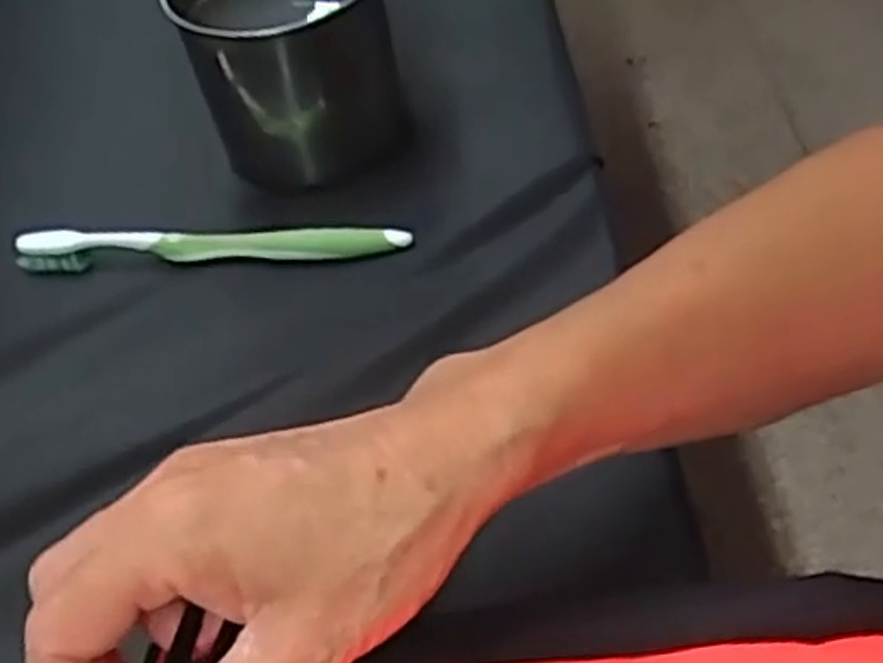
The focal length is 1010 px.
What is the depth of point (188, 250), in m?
0.475
